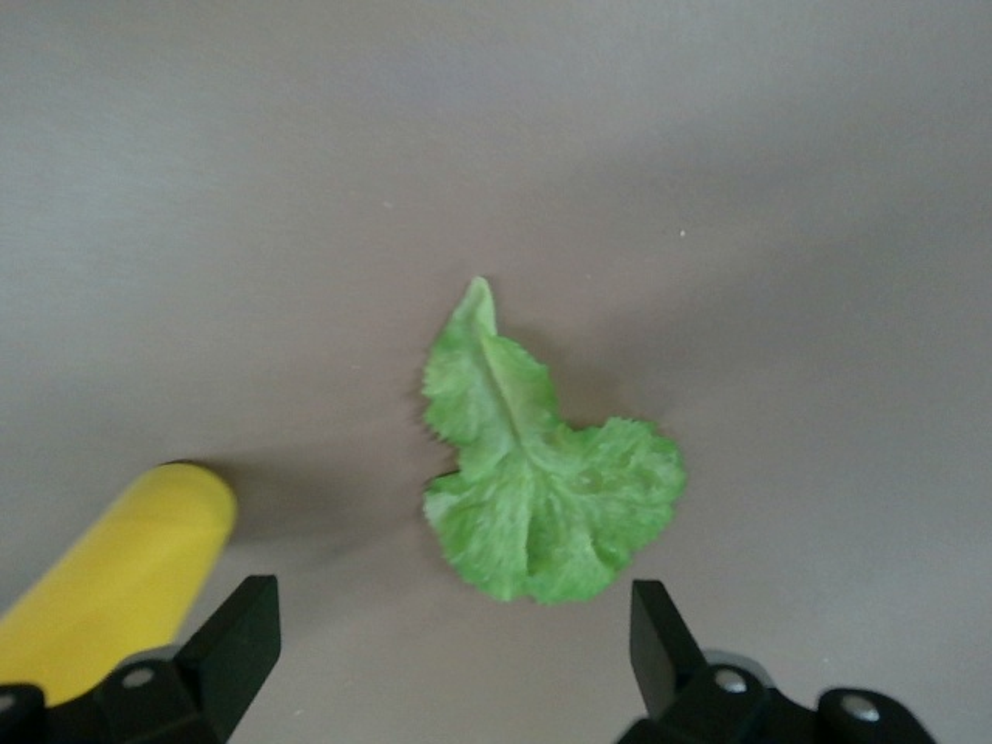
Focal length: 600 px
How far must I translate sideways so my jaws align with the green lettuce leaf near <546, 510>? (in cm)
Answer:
The side offset from the fingertips to the green lettuce leaf near <546, 510> works out to 3.5 cm to the right.
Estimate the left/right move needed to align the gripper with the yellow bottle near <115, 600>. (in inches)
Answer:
The lateral move that lines the hand up with the yellow bottle near <115, 600> is 4.3 in to the left.
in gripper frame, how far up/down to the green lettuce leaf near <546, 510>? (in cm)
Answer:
In gripper coordinates, the vertical correction needed to align with the green lettuce leaf near <546, 510> is 2.2 cm down.
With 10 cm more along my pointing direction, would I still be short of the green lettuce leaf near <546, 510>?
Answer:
yep
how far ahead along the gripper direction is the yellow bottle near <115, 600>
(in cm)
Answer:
Ignoring sideways offset, the yellow bottle near <115, 600> is ahead of the fingertips along the tool axis by 2.2 cm.
